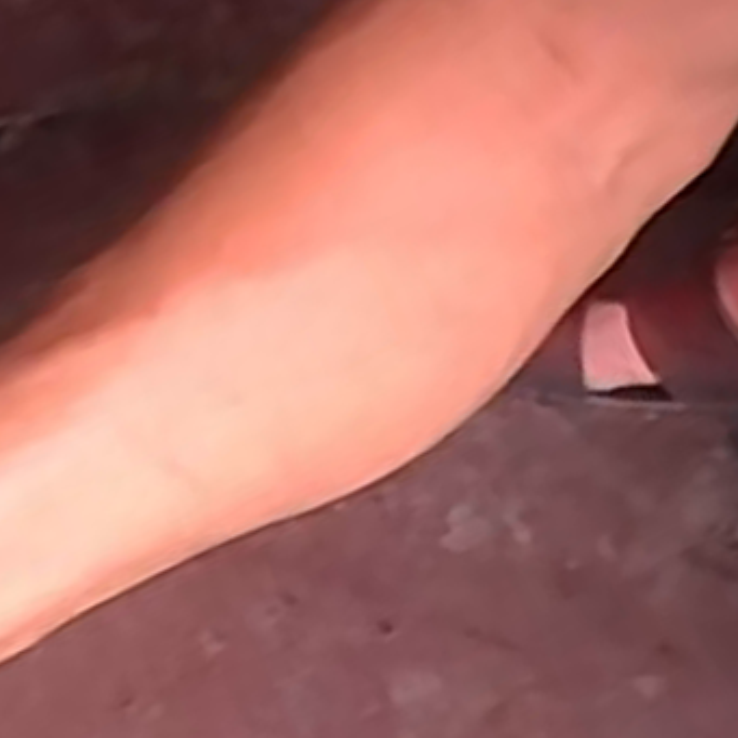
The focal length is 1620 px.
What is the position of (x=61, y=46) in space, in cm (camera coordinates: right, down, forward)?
(-14.0, -14.7, 72.2)

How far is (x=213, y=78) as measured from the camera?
2.360 ft

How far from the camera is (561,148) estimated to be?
0.335m

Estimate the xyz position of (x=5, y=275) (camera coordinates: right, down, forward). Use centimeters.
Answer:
(-15.0, -3.8, 66.1)

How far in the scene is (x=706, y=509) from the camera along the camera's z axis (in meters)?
0.603

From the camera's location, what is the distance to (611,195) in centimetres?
34.5

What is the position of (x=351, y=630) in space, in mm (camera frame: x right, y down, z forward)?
(-7, 90, 575)

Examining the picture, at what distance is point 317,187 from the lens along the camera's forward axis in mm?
326

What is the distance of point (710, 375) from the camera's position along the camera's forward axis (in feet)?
1.909

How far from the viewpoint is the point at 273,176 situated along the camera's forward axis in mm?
326

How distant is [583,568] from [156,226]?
303 millimetres

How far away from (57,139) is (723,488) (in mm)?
313

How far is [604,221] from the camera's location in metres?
0.349

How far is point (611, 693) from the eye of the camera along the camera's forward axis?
56.6cm

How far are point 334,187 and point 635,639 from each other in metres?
0.297

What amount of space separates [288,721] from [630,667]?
117 mm

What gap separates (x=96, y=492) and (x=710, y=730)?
0.303m
